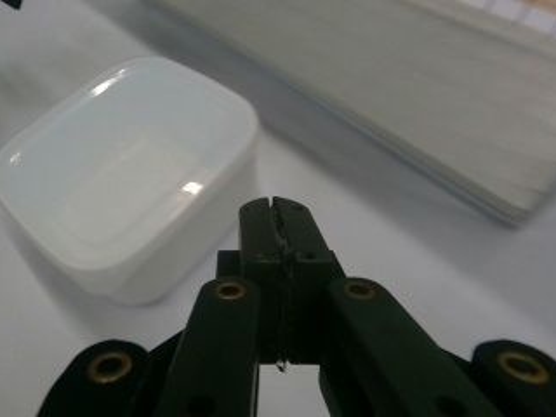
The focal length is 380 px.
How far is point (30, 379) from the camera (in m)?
0.202
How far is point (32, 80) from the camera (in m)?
0.336
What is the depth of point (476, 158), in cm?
22.6
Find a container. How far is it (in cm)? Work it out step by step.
Position in the image: (125, 169)
Edge pixels: (47, 257), (219, 85)
Span in pixels = √((219 - 47)² + (257 - 85)²) = 243 px
Physical span ≈ 12.3 cm
Depth = focal length × physical span / span in pixels = 380 × 12.3 / 243 = 19.2 cm
